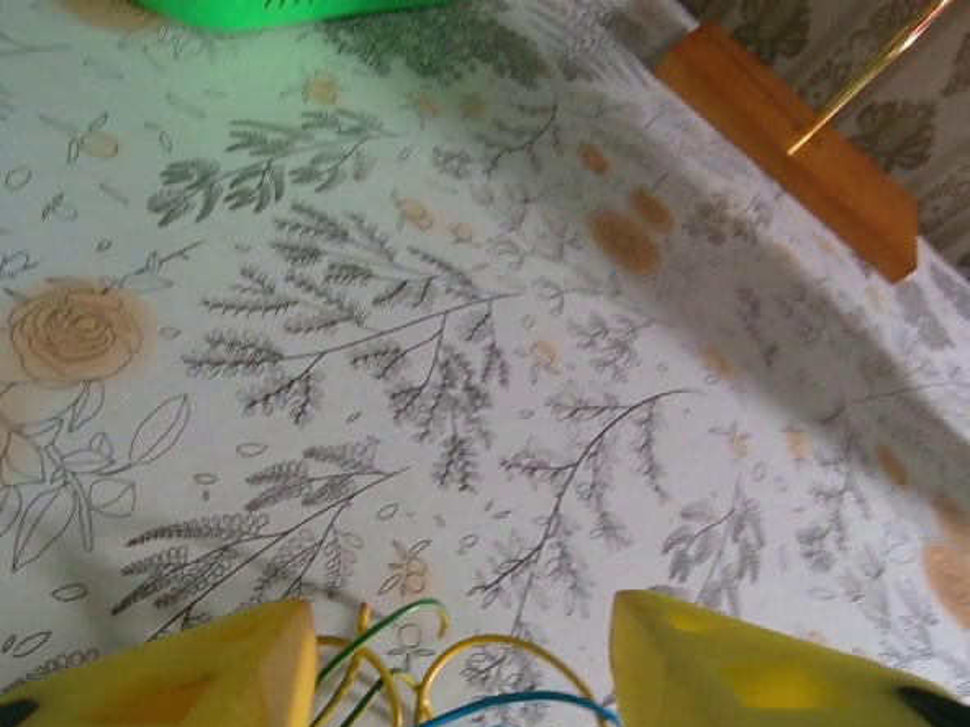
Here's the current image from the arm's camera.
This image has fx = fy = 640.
What's the z-distance of the wooden block at pixel (713, 74) from the camera? Close to 41.5 cm.
How big is the sideways gap from the hand to the wooden block at pixel (713, 74), and which way? That's 16.9 cm right.
